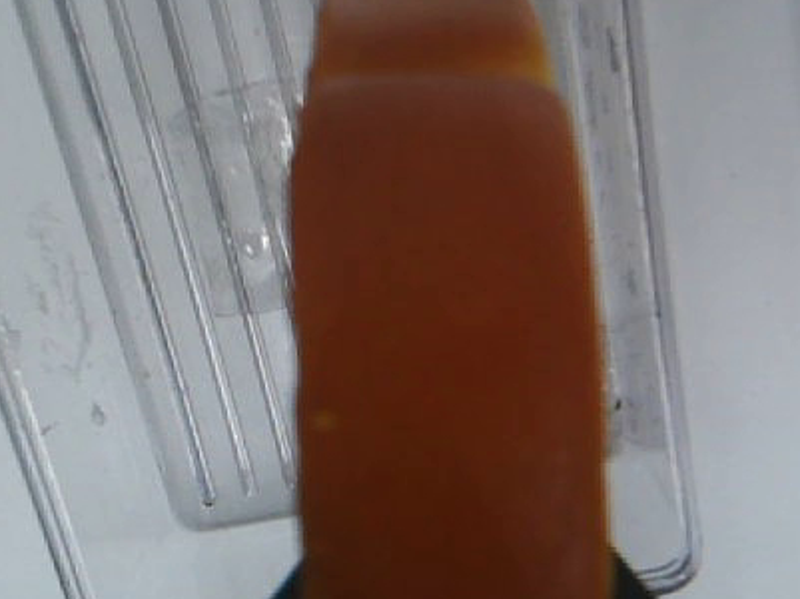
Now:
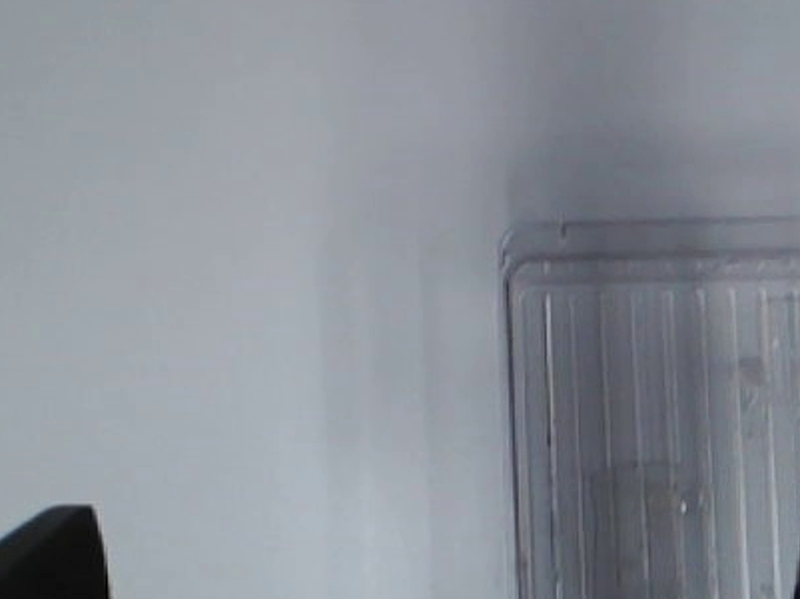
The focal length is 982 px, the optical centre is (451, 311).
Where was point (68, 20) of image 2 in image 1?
out of view
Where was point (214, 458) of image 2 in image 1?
out of view
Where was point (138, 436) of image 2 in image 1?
out of view
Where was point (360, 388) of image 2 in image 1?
out of view
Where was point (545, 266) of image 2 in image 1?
out of view
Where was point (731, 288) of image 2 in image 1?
out of view
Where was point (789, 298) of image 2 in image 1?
out of view
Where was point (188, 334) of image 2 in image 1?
out of view
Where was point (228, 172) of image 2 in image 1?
out of view
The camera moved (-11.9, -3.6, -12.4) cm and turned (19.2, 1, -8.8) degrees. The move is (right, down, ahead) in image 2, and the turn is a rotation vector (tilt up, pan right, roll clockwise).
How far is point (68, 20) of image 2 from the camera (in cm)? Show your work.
In image 1: out of view, so can't triangulate
Depth ≈ 36.2 cm
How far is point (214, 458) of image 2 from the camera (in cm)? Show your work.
In image 1: out of view, so can't triangulate
Depth ≈ 35.6 cm
